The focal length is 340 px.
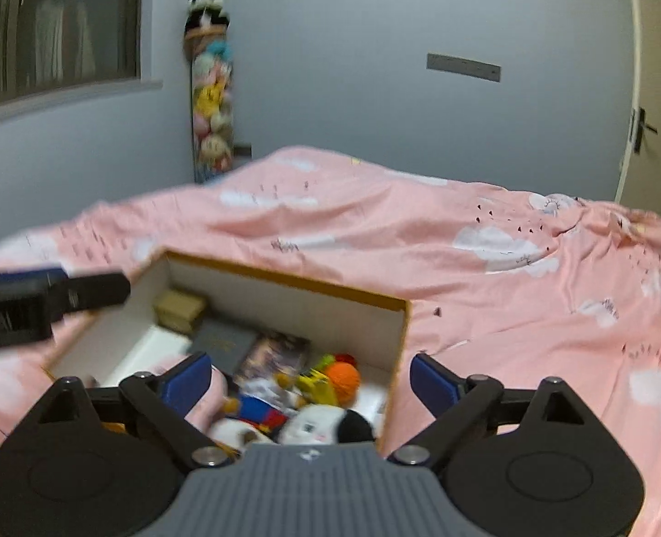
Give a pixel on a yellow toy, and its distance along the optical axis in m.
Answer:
(318,385), 0.305 m

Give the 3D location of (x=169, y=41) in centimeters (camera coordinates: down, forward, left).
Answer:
(-134.2, 152.0, 91.4)

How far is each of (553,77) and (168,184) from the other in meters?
2.345

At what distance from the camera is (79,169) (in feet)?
4.049

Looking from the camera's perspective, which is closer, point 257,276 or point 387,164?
point 257,276

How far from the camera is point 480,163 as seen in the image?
68.96 inches

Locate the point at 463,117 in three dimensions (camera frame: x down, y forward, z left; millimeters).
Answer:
(-836, 1675, -746)

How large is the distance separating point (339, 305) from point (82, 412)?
0.298 metres

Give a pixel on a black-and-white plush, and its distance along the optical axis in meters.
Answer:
[326,427], 0.251 meters

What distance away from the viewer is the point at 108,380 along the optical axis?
0.309 meters

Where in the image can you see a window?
(44, 36)

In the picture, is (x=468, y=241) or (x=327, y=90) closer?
(x=468, y=241)

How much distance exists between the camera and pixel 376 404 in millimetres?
344

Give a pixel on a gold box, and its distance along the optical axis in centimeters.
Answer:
(177, 306), 37.8 centimeters

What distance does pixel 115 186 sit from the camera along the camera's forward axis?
1481 millimetres

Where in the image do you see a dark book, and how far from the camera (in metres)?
(221, 345), 0.365 metres

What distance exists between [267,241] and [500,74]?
67.34 inches

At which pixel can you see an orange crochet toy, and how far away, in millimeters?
[343, 375], 330 millimeters

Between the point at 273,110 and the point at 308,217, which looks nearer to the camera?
the point at 308,217

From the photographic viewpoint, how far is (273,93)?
1877mm

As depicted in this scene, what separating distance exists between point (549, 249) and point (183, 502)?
78.7 cm

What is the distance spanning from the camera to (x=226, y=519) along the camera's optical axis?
0.039 meters

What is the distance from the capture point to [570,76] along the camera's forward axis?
4.334 feet
